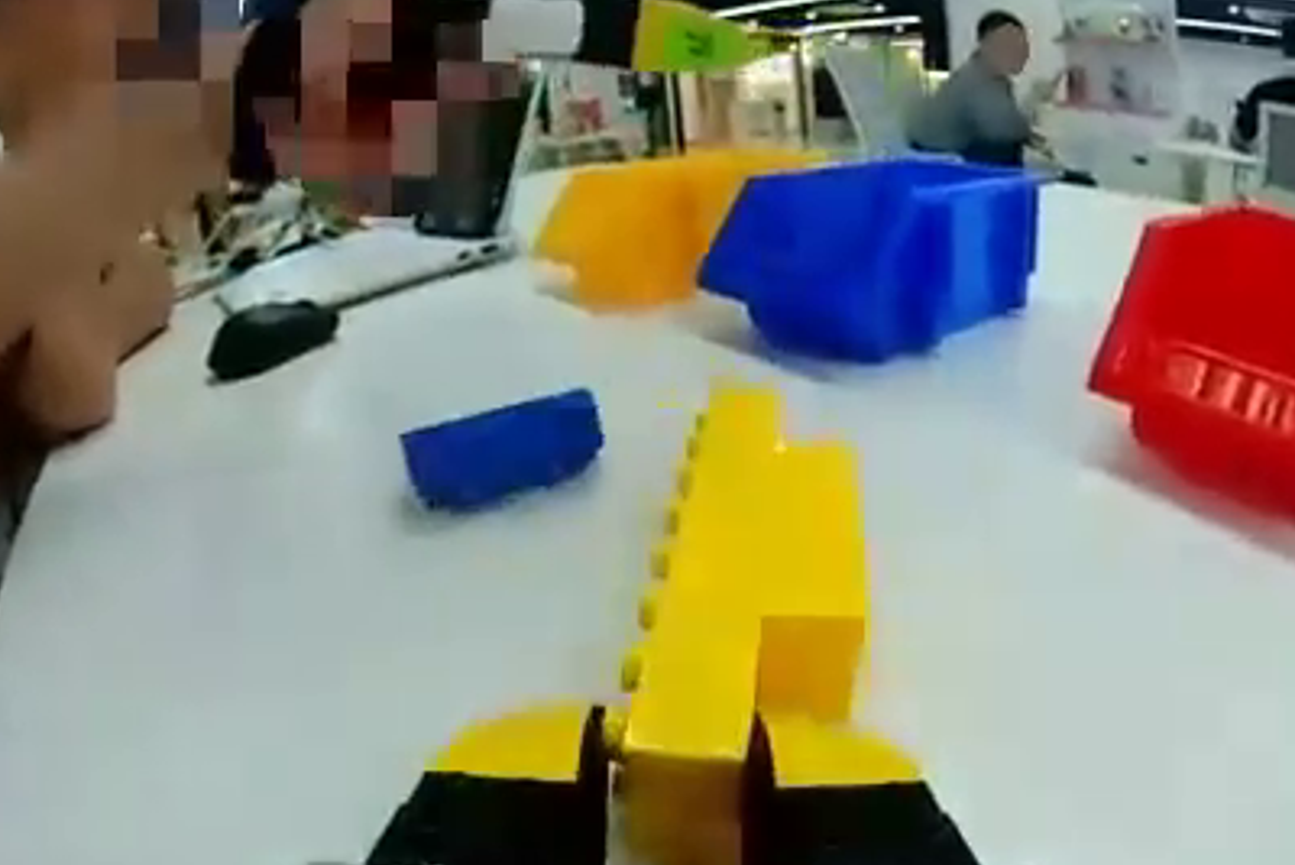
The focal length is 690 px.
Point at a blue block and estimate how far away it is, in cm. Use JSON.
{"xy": [474, 461], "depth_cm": 21.4}
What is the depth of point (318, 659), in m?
0.15
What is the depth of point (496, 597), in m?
0.18
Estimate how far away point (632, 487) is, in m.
0.22
